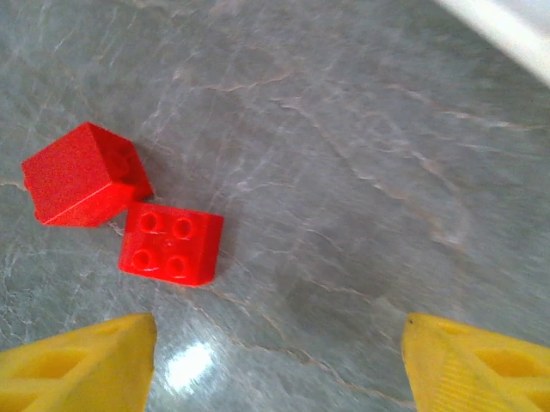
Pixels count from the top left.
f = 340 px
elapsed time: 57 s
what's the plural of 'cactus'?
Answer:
cacti or cactuses
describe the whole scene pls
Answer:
A grey, marble-like surface with pale and brownish veins fills most of the view. Two red toy bricks are close together on the left, and a yellow gripper finger shows in each bottom corner. There's a bright glare spot near the bottom and a white edge at the top right.
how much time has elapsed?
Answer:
57 s
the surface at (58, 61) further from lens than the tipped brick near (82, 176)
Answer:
Yes.
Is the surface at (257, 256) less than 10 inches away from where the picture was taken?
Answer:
Yes.
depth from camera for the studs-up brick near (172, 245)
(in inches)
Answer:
Roughly 5.7 inches from the viewpoint.
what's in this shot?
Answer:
Two red toy bricks sit on a grey veined surface, with yellow gripper fingers at the bottom corners.
